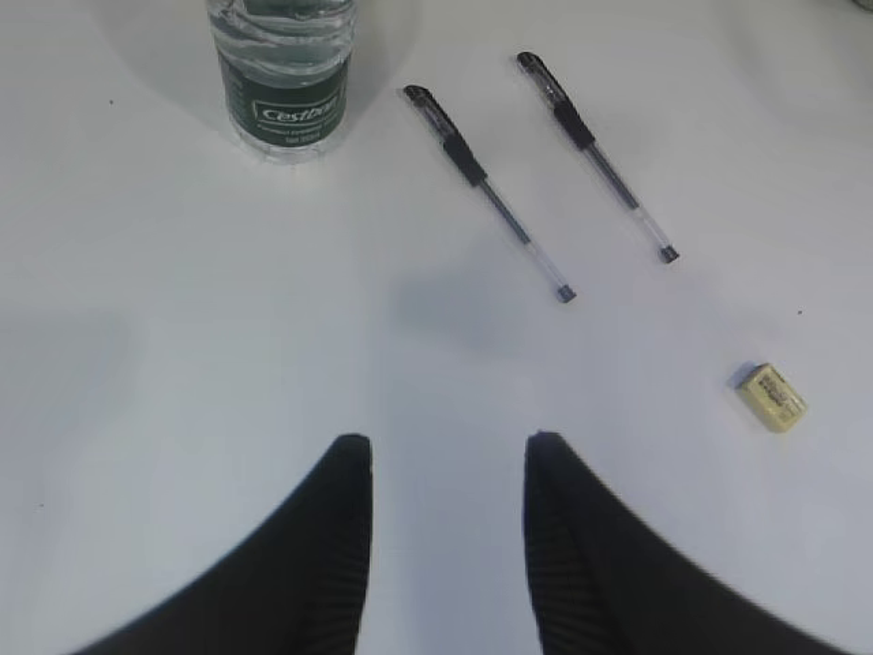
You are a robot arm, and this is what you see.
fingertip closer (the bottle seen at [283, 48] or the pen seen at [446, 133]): the bottle
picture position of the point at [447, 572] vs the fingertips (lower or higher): lower
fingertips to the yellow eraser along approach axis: 0.228 metres
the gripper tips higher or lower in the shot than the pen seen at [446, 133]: lower
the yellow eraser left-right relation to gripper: right
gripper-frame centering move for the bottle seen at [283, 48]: left 0.065 metres / up 0.072 metres
